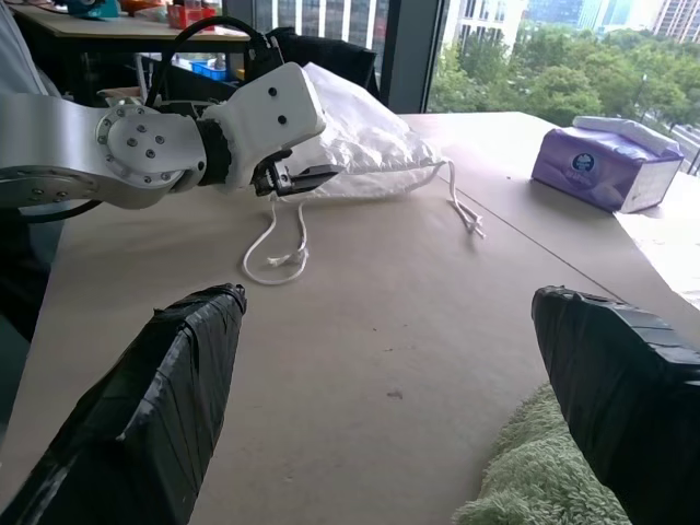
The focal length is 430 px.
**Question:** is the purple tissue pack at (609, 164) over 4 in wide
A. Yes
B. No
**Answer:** A.

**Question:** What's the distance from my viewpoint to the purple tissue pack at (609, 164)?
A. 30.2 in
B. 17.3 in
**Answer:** B.

